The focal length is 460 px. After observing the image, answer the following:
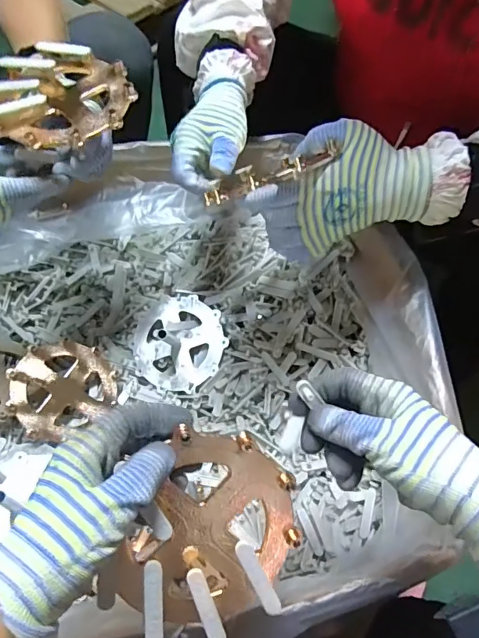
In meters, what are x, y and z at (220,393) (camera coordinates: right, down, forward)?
(-0.026, 0.100, 0.606)

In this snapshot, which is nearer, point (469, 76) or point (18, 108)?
point (18, 108)

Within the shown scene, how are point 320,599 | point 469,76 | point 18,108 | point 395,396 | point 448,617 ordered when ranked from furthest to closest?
point 469,76 → point 18,108 → point 320,599 → point 395,396 → point 448,617

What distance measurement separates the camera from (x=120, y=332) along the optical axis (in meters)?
0.67

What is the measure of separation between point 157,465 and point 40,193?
33.1 centimetres

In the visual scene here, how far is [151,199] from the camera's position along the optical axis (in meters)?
0.69

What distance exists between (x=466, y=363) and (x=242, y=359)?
1.027 feet

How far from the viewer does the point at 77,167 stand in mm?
453

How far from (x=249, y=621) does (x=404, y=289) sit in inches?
14.66

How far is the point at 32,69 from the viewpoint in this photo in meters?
0.49

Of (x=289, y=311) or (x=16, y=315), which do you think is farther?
(x=16, y=315)

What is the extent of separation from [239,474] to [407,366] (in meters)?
0.27

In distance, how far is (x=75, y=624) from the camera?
13.14 inches

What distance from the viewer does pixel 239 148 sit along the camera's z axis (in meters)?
0.51

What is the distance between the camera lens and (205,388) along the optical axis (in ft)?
2.00

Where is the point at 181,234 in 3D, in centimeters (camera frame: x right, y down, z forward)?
(-8.8, -12.4, 70.9)

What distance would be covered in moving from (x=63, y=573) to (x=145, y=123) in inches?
26.86

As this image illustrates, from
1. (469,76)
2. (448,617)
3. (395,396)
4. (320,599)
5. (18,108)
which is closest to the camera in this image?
(448,617)

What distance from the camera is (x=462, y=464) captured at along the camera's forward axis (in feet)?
0.90

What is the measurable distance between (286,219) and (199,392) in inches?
10.61

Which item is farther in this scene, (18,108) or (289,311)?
(289,311)

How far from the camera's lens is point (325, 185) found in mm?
420

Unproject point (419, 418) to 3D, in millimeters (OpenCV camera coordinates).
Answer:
(115, 64, 291)
